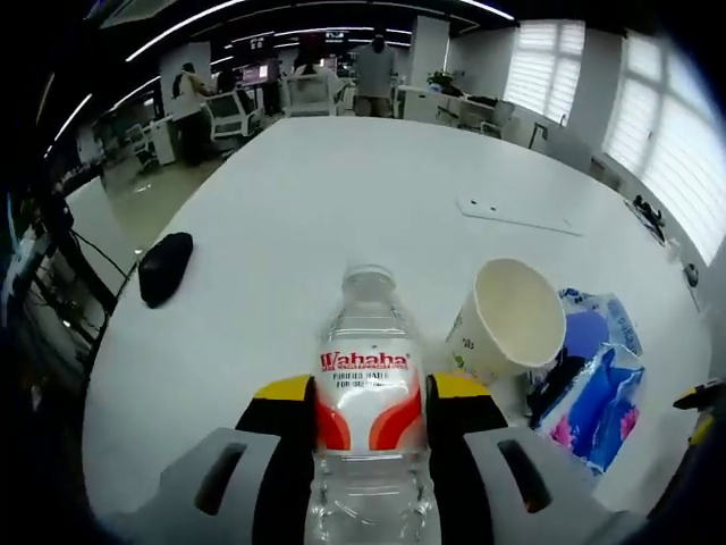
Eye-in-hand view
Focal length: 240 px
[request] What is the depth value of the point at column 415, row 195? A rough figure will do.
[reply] 34 centimeters
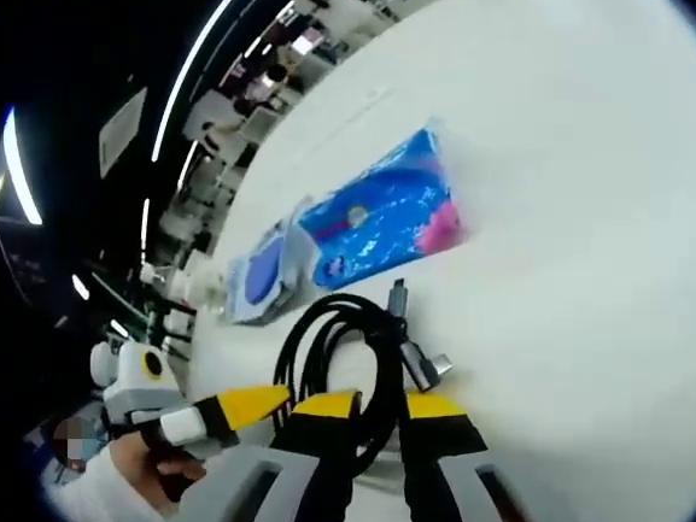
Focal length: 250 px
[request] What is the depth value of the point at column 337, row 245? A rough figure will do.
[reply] 20 centimeters
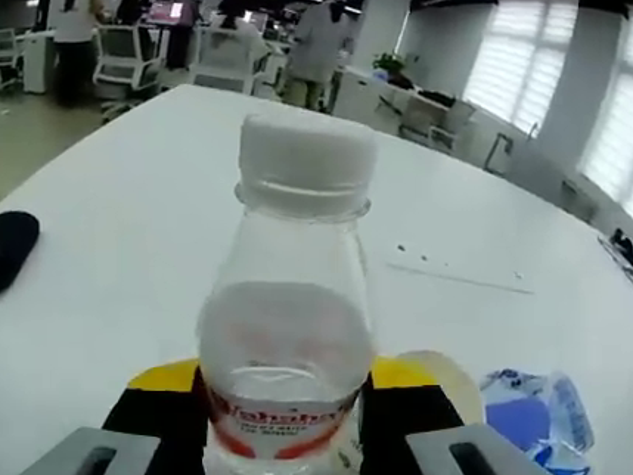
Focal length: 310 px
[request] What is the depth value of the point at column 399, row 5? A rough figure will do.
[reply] 441 centimeters
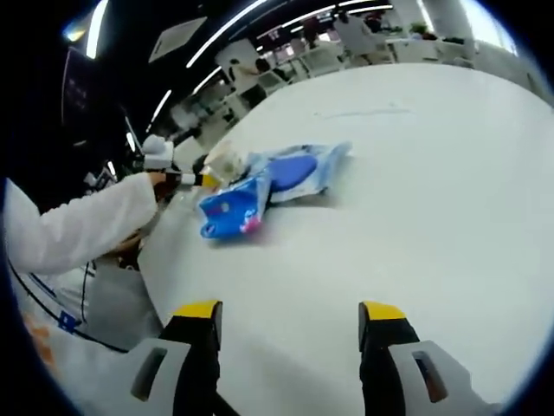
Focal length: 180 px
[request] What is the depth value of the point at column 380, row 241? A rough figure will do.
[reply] 17 centimeters
